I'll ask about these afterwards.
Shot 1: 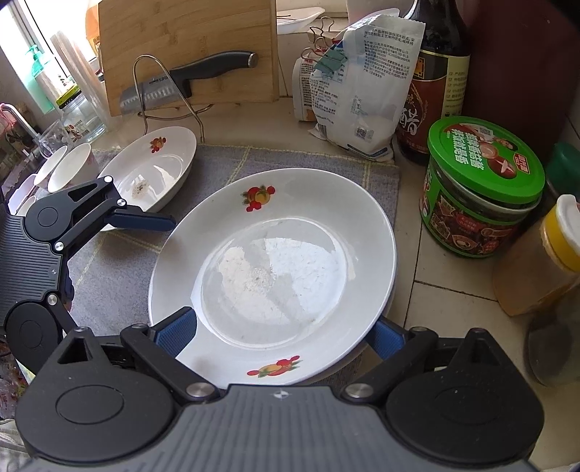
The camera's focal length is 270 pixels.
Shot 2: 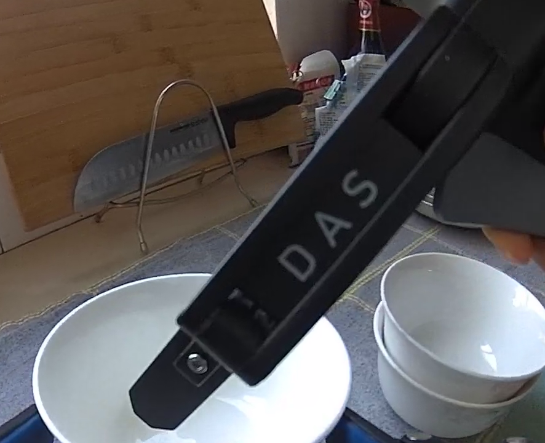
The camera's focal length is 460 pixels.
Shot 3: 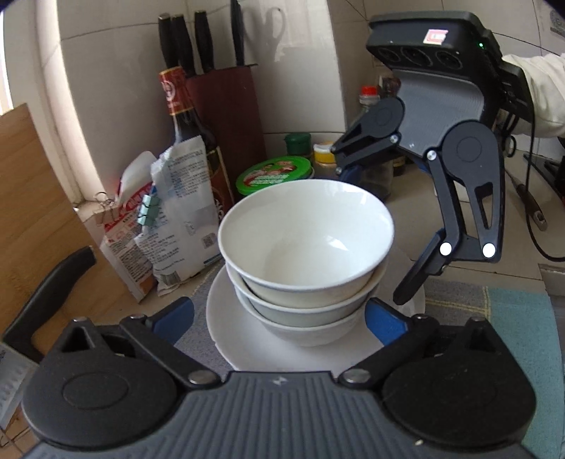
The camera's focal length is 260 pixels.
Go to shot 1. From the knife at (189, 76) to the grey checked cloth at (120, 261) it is 240 millimeters.
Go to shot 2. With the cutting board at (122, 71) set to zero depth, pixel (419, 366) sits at -196 millimeters.
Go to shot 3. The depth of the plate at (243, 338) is 194 millimeters.
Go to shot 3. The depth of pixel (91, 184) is 302 millimeters.
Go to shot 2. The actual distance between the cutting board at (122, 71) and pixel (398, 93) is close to 396 millimeters.
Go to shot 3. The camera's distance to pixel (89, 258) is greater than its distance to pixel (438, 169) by 57 millimeters.
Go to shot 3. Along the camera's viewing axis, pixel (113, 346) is 78 millimeters out.
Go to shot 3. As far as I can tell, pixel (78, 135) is 249 millimeters from the camera.
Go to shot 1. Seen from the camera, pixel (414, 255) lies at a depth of 206 millimeters.
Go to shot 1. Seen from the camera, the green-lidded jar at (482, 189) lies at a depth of 132 millimeters.
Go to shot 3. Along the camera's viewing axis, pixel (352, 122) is 361 millimeters out.
